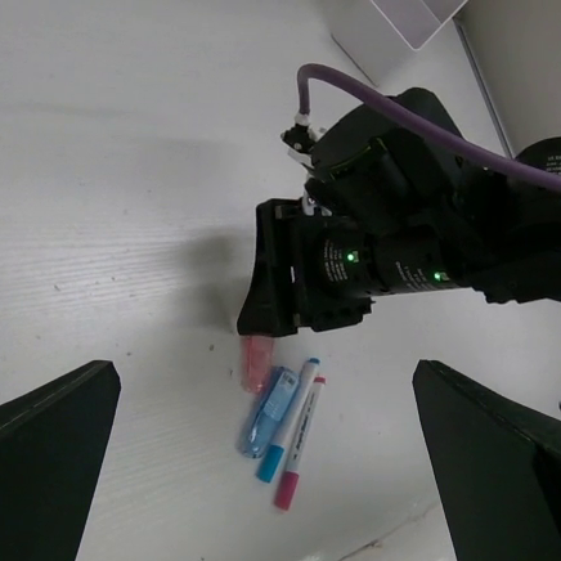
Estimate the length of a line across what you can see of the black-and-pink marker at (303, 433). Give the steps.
Physical span ≈ 12.2 cm
Opposite edges: (280, 509), (321, 377)
Span in the image = √((321 − 280)² + (509 − 377)²) = 138 px
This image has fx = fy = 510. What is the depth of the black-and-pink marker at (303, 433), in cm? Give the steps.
Depth = focal length × physical span ÷ span in the image = 510 × 12.2 ÷ 138 = 45.1 cm
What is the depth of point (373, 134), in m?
0.250
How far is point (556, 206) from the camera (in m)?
0.235
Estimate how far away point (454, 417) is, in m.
0.117
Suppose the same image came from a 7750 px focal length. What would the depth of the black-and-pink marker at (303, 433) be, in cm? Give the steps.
Depth = focal length × physical span ÷ span in the image = 7750 × 12.2 ÷ 138 = 685.1 cm
